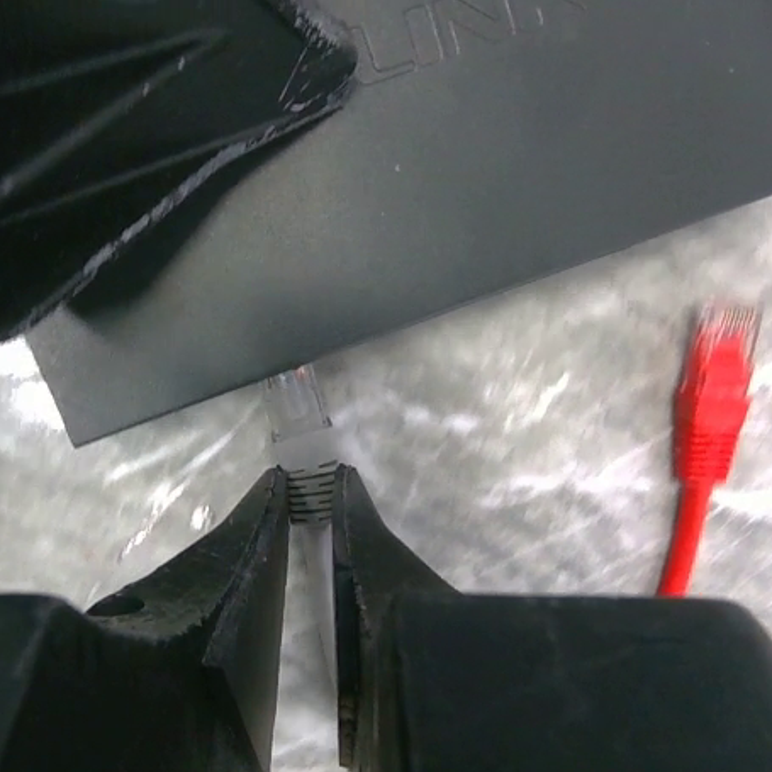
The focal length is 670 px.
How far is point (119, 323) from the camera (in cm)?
12.6
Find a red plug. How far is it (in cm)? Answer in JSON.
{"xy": [713, 394], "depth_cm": 15.2}
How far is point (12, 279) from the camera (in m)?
0.088
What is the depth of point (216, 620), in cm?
6.7
